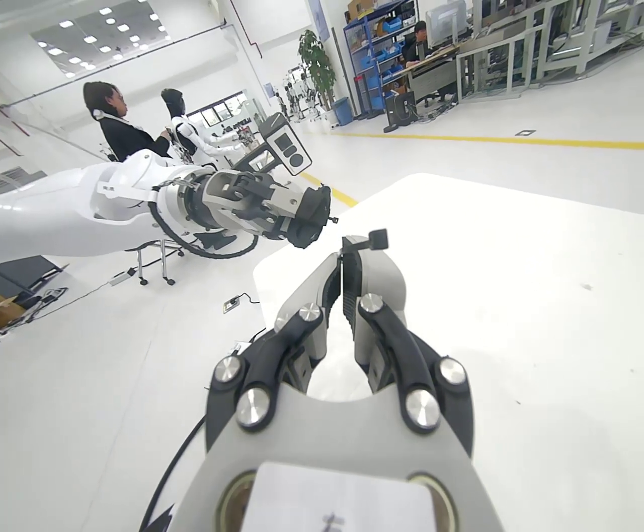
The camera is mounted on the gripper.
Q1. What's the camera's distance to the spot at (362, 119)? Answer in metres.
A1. 4.82

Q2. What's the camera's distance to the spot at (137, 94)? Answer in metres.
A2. 4.79

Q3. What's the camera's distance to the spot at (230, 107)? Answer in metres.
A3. 5.46

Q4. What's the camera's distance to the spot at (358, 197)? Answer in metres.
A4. 2.31

